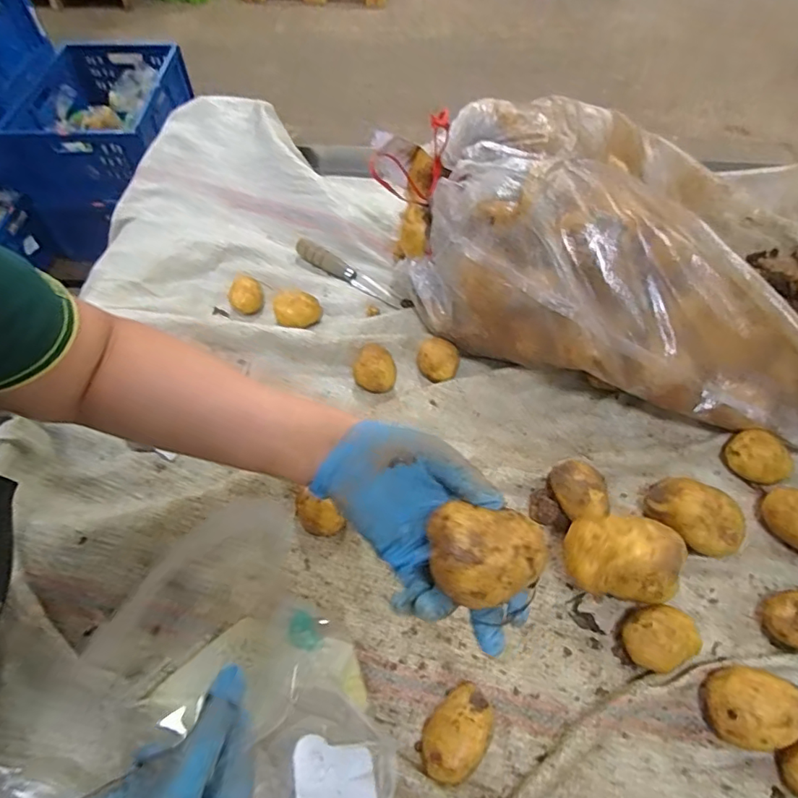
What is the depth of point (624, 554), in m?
0.43
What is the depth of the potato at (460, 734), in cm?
40.2
